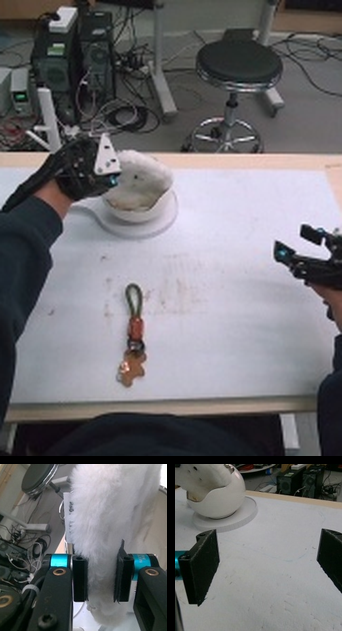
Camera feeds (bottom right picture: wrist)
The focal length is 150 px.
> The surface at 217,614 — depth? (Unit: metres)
0.193 metres
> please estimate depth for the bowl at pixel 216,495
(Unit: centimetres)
29.2 centimetres
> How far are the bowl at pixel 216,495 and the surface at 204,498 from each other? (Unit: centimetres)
2.4 centimetres
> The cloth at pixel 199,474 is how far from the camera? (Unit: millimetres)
286 millimetres
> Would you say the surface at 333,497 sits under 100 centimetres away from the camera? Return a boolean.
false
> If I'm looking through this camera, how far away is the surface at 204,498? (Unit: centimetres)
29.2 centimetres
